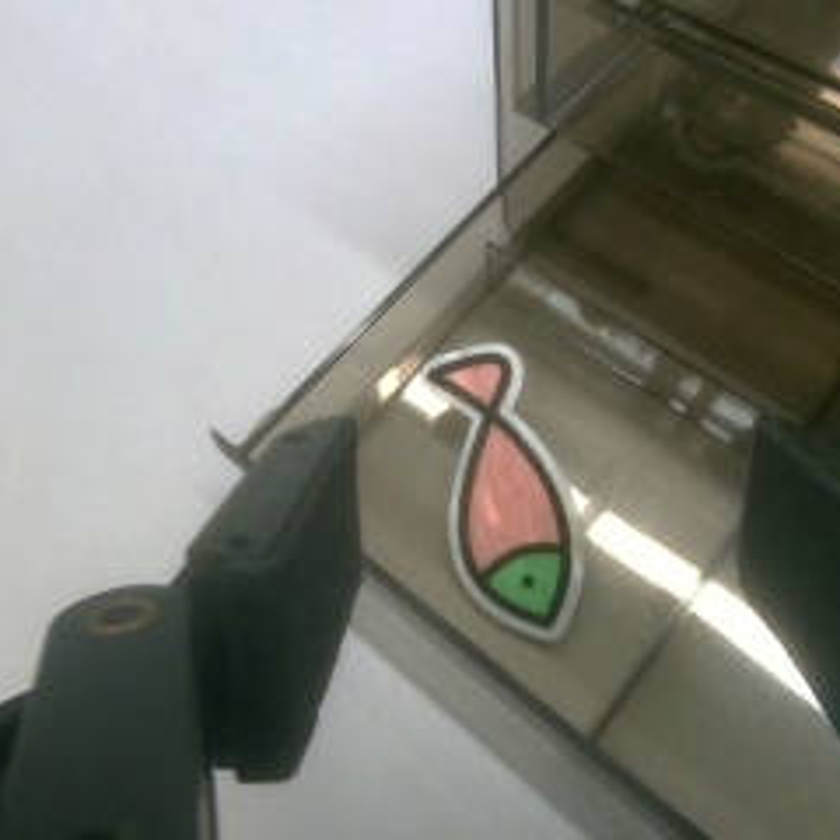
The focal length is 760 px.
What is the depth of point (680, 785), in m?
0.129
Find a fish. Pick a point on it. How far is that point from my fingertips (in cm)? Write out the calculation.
Where the fingertips would meet: pixel (545, 464), depth ≈ 11.2 cm
Fish: pixel (509, 491), depth ≈ 15.3 cm
Ahead = object depth - fingertip depth = 15.3 - 11.2 = 4.1 cm
Right of the fingertips ≈ -0.4 cm
Down from the fingertips ≈ 0.8 cm
Total distance = √(ahead² + right² + down²) = √(4.1² + (-0.4)² + 0.8²) = 4.2 cm
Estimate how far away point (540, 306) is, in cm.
17.2
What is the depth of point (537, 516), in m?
0.151
